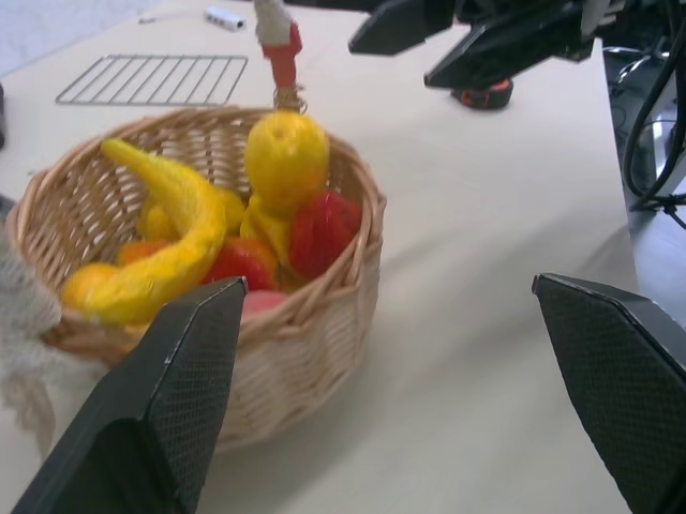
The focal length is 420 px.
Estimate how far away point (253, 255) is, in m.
0.254
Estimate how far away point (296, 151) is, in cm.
23.7
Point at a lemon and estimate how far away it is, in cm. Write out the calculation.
Location: (286, 149)
Edge pixels: (286, 111), (286, 214)
Apparent span = 214 − 111 = 103 px
Real span ≈ 6.1 cm
Distance from the camera = focal length × real span ÷ apparent span = 420 × 6.1 ÷ 103 = 24.9 cm
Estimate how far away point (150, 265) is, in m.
0.202
